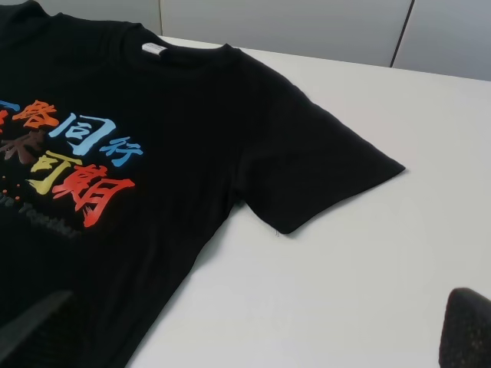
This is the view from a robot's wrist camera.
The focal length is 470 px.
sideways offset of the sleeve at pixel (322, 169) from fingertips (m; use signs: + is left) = -0.088
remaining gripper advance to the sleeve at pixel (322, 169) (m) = 0.356
